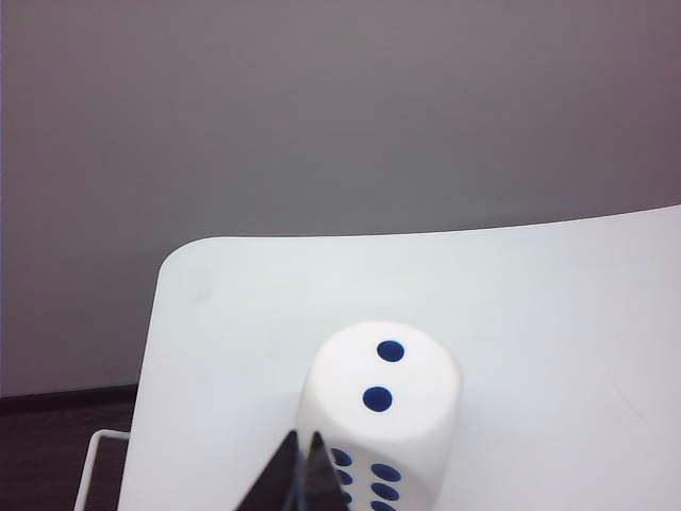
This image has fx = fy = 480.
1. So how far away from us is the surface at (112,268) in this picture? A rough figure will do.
roughly 36 inches
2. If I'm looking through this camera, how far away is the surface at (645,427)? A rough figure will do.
roughly 13 inches
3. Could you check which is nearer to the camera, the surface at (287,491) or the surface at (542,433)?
the surface at (287,491)
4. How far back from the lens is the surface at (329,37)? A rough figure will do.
roughly 28 inches
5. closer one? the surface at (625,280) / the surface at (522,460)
the surface at (522,460)
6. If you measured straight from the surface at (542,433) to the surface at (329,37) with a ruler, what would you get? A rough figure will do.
roughly 24 inches
